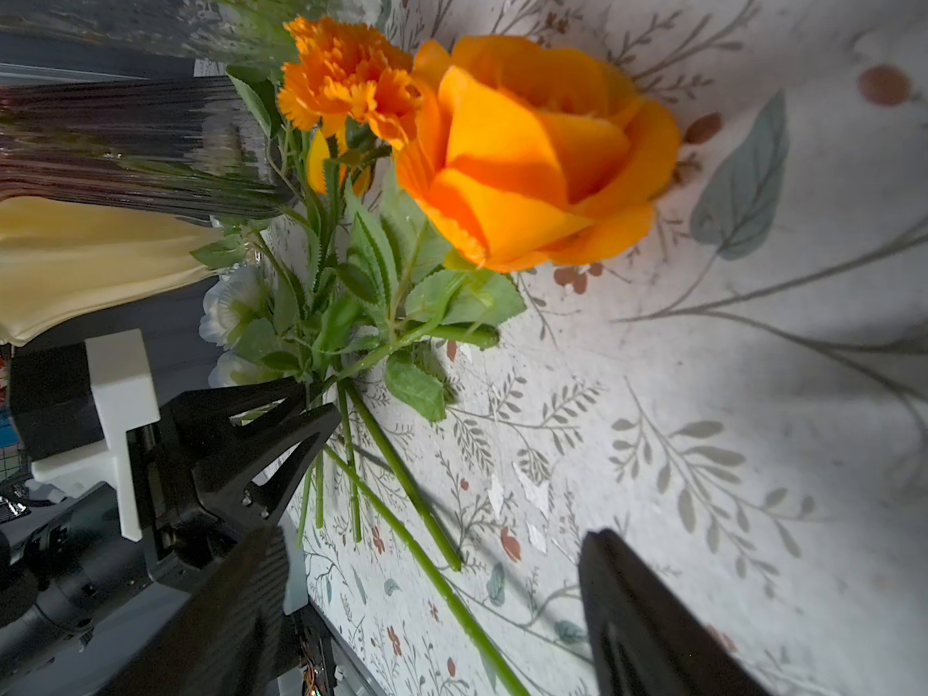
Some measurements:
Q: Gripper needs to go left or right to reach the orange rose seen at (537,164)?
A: Right, as far as I can tell.
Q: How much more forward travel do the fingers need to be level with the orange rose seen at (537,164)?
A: Roughly 0.034 m.
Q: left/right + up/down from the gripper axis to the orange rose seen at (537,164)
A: The gripper should go 0.020 m to the right and 0.069 m up.
